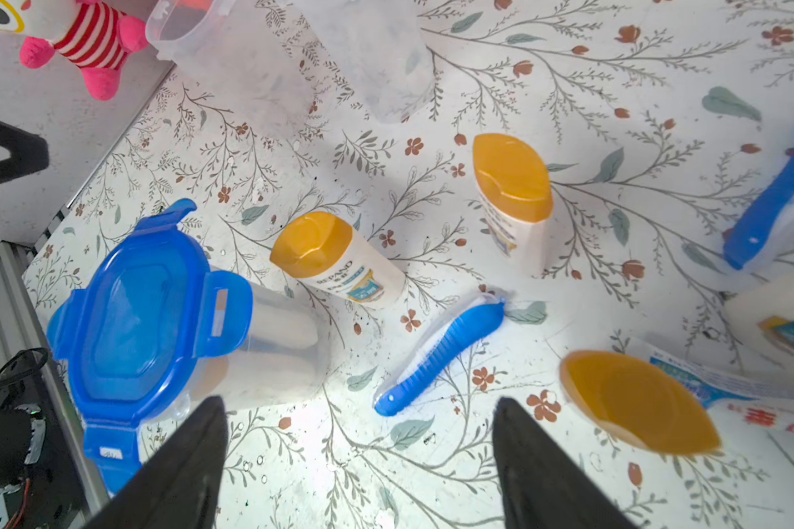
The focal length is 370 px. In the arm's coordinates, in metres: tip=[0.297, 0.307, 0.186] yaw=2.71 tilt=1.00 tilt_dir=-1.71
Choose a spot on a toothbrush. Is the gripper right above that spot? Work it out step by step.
Toothbrush: pixel (477, 316)
Spot straight below the gripper: (472, 417)
Gap right in the picture ≈ 0.012 m
Gap up in the picture ≈ 0.054 m
Picture right, in the arm's axes = (cos(yaw), sin(yaw)) = (cos(2.71), sin(2.71)) = (-0.908, 0.418)
Picture up, in the arm's axes = (-sin(yaw), cos(yaw)) = (-0.418, -0.908)
Move = gap right · picture right + gap up · picture up = 0.012 · (-0.908, 0.418) + 0.054 · (-0.418, -0.908) = (-0.033, -0.044) m
Target = tip + move = (0.297, 0.307) + (-0.033, -0.044) = (0.264, 0.263) m
Distance to move = √((-0.033)² + (-0.044)²) = 0.055 m
Lined up (within 0.02 m)? 0.055 ≥ 0.02, so no
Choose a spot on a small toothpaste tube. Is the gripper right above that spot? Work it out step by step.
Small toothpaste tube: pixel (777, 408)
Spot straight below the gripper: (472, 417)
Gap right in the picture ≈ 0.142 m
Gap up in the picture ≈ 0.006 m
Picture right, in the arm's axes = (cos(yaw), sin(yaw)) = (cos(2.71), sin(2.71)) = (-0.908, 0.418)
Picture up, in the arm's axes = (-sin(yaw), cos(yaw)) = (-0.418, -0.908)
Move = gap right · picture right + gap up · picture up = 0.142 · (-0.908, 0.418) + 0.006 · (-0.418, -0.908) = (-0.131, 0.054) m
Target = tip + move = (0.297, 0.307) + (-0.131, 0.054) = (0.166, 0.361) m
Distance to move = √((-0.131)² + 0.054²) = 0.142 m
Lined up (within 0.02 m)? 0.142 ≥ 0.02, so no
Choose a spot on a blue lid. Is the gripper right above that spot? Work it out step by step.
Blue lid: pixel (158, 314)
Spot straight below the gripper: (472, 417)
Gap right in the picture ≈ -0.111 m
Gap up in the picture ≈ 0.038 m
Picture right, in the arm's axes = (cos(yaw), sin(yaw)) = (cos(2.71), sin(2.71)) = (-0.908, 0.418)
Picture up, in the arm's axes = (-sin(yaw), cos(yaw)) = (-0.418, -0.908)
Move = gap right · picture right + gap up · picture up = -0.111 · (-0.908, 0.418) + 0.038 · (-0.418, -0.908) = (0.085, -0.081) m
Target = tip + move = (0.297, 0.307) + (0.085, -0.081) = (0.382, 0.226) m
Distance to move = √(0.085² + (-0.081)²) = 0.117 m
Lined up (within 0.02 m)? 0.117 ≥ 0.02, so no
